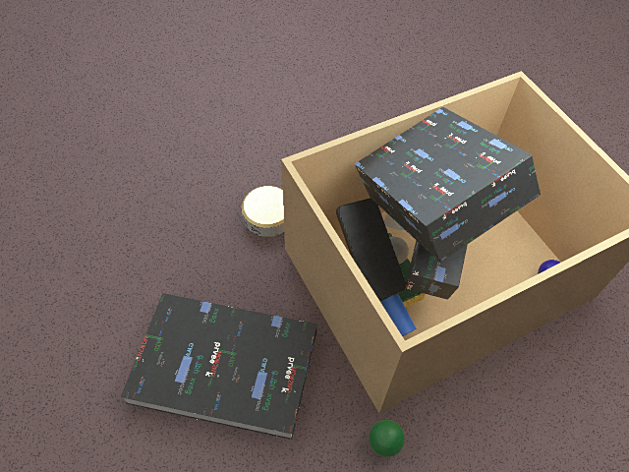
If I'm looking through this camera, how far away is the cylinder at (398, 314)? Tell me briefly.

Approximately 812 millimeters.

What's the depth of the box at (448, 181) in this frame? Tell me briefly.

That's 696 millimeters.

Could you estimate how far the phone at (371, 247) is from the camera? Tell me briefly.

It's 821 millimeters away.

